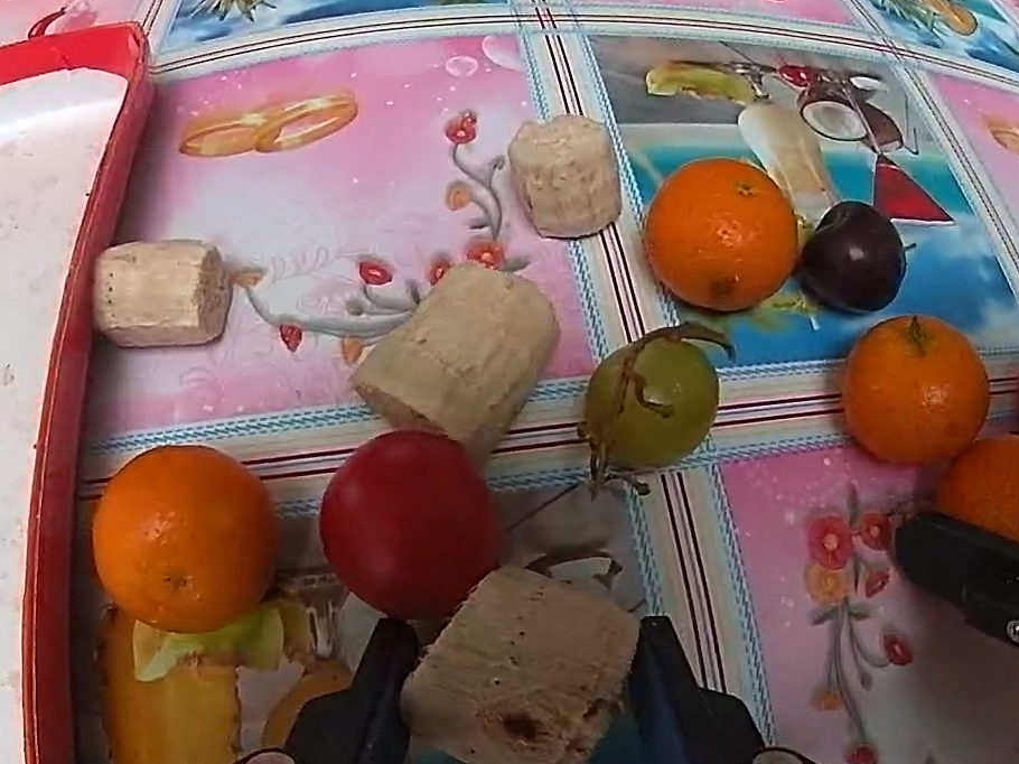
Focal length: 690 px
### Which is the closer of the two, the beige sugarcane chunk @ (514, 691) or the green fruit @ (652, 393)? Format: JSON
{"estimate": "beige sugarcane chunk"}

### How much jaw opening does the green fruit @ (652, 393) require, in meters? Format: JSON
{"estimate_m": 0.03}

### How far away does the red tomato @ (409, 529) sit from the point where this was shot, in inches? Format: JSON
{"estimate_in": 4}

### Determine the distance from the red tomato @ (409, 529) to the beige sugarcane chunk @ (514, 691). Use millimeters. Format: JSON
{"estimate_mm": 31}

